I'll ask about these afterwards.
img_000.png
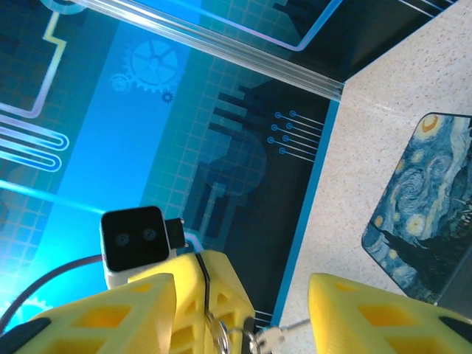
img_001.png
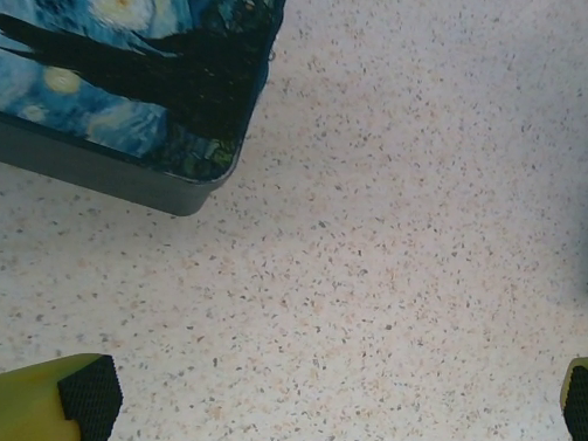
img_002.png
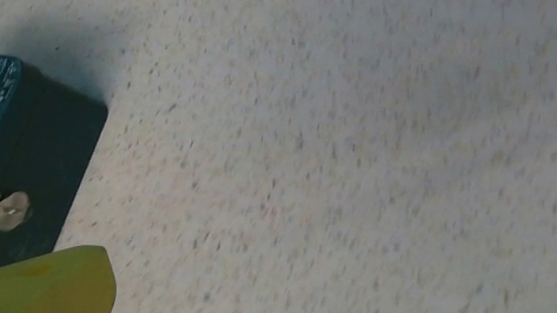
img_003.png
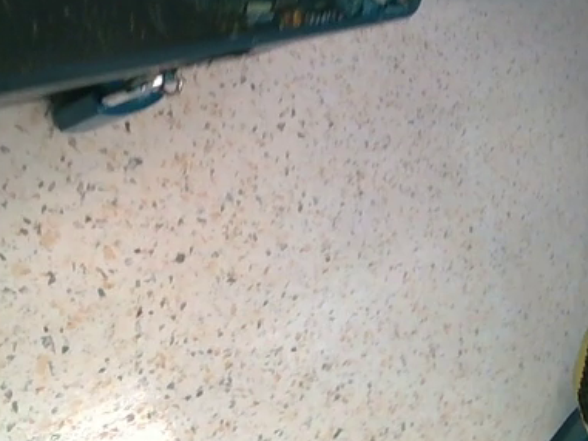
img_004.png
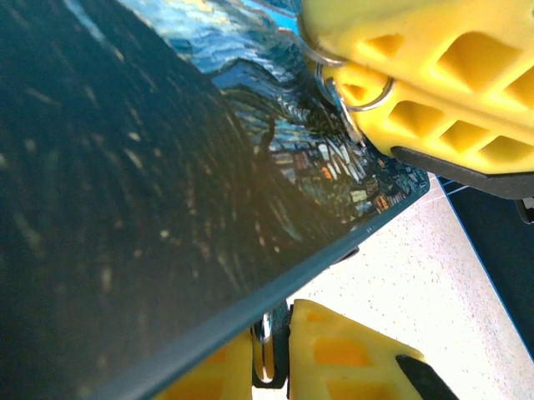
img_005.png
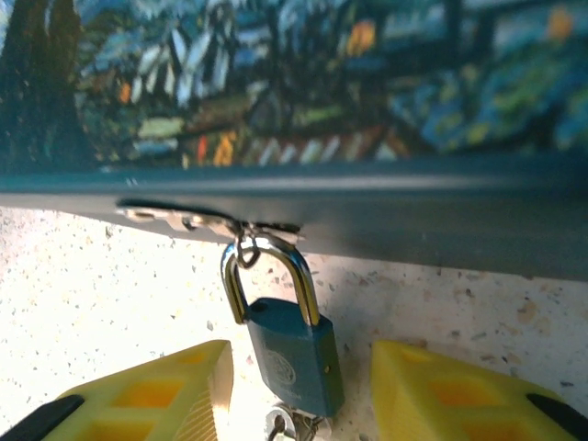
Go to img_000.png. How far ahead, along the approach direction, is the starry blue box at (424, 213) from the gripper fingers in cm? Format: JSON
{"value_cm": 16.9}
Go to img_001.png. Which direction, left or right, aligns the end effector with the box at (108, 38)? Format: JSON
{"value": "left"}
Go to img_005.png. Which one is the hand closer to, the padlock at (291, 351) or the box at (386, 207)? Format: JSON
{"value": "padlock"}
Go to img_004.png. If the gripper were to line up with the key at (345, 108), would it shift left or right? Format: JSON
{"value": "right"}
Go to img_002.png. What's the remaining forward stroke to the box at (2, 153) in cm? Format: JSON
{"value_cm": 15.4}
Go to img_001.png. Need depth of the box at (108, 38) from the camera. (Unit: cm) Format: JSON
{"value_cm": 17.3}
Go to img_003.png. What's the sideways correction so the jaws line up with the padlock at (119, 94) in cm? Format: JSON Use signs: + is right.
{"right_cm": -4.3}
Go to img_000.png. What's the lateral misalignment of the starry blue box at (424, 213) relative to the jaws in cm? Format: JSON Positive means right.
{"right_cm": 18.1}
